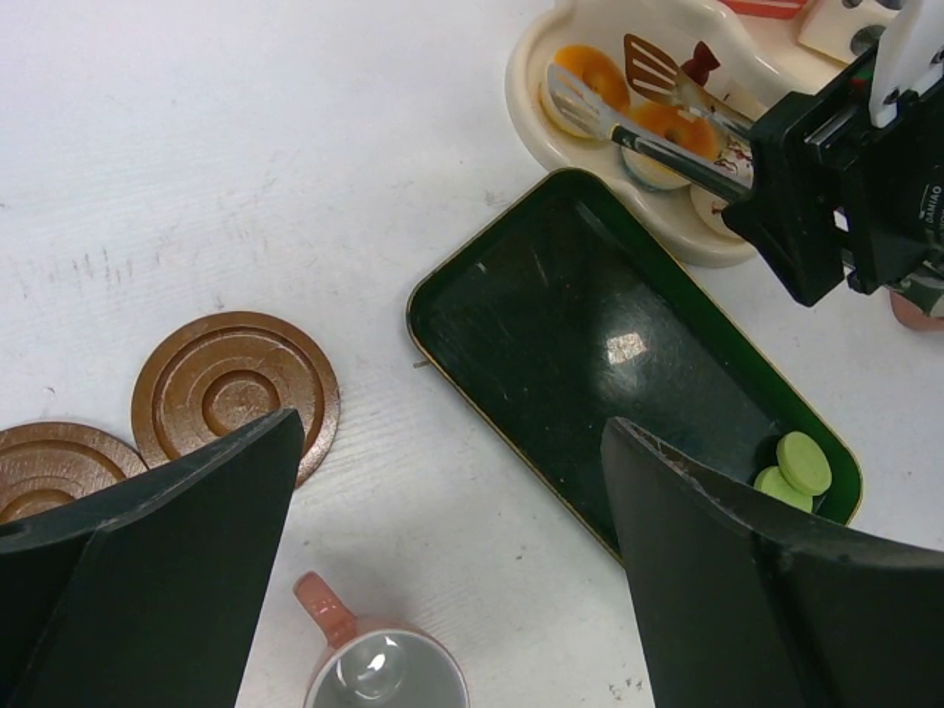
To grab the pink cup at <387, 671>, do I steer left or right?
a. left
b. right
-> a
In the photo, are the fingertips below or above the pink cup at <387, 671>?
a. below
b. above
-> b
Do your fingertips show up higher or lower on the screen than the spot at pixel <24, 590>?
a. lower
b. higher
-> b
